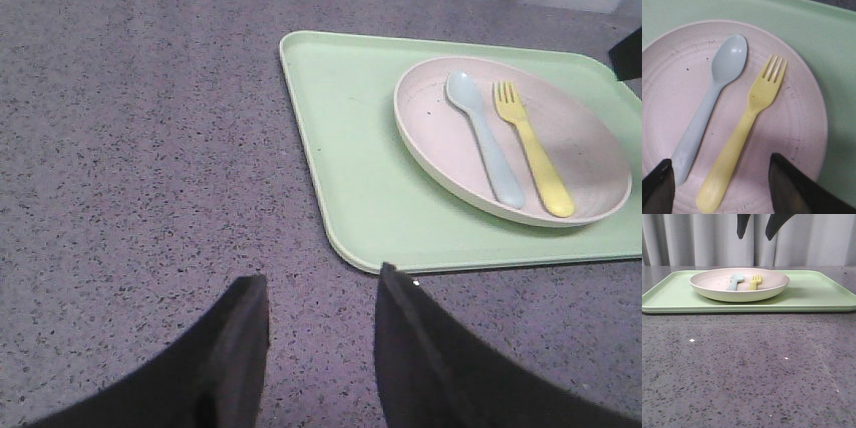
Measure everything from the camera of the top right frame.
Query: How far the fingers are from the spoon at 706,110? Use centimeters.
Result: It measures 11.5 cm.
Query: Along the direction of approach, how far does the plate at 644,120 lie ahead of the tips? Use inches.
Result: Still 4.6 in.
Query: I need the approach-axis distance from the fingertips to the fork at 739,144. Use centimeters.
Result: About 9.5 cm.
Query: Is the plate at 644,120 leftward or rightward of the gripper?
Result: Confirmed: left.
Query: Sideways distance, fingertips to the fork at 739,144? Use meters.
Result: Approximately 0.015 m to the right.
